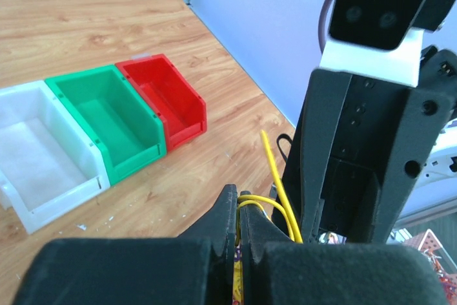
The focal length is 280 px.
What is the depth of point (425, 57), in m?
0.217
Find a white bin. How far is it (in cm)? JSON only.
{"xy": [35, 152], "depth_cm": 42.7}
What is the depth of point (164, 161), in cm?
54.9
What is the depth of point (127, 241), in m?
0.034
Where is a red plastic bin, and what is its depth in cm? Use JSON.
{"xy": [159, 83], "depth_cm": 60.8}
